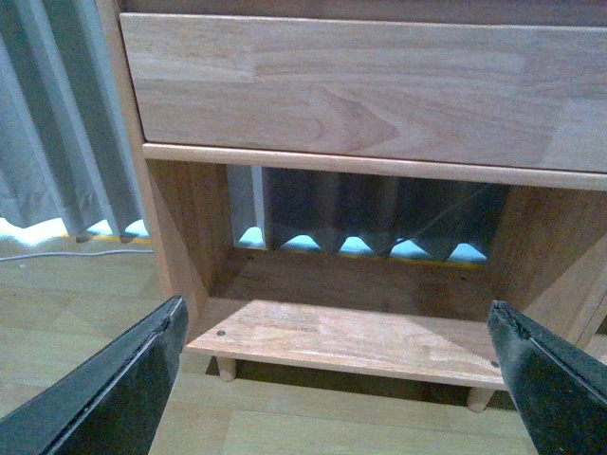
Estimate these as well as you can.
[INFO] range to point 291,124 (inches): 15.7
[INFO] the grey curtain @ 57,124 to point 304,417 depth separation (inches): 10.2
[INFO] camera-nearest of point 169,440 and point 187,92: point 187,92
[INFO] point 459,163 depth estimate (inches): 15.8
